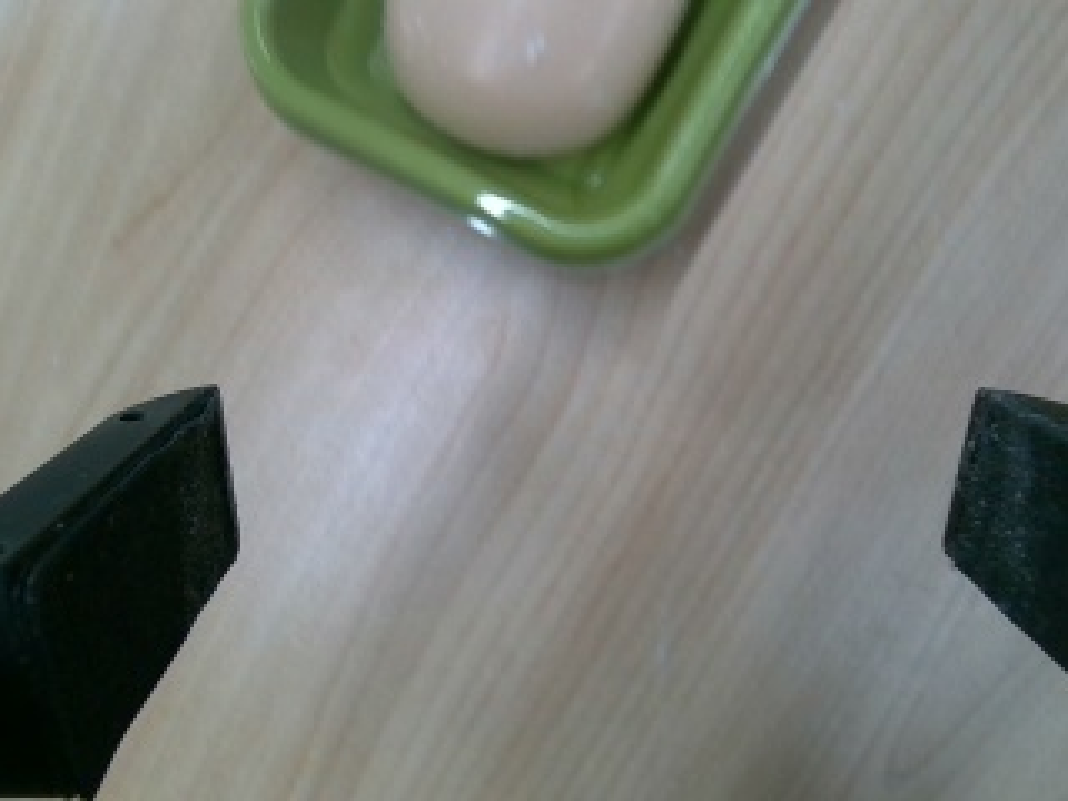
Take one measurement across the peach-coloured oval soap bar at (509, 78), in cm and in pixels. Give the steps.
Physical span: about 4.6 cm
Endpoints: (398, 78), (649, 78)
Span in the image = 649 - 398 = 251 px
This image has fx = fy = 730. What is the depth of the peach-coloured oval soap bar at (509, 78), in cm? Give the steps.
Distance from the camera = focal length * physical span / span in the image = 730 * 4.6 / 251 = 13.4 cm
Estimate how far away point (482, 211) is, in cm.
13.5
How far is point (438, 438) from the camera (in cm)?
17.4
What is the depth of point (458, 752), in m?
0.180
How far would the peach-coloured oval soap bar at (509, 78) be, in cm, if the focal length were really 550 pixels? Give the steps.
Distance from the camera = focal length * physical span / span in the image = 550 * 4.6 / 251 = 10.1 cm
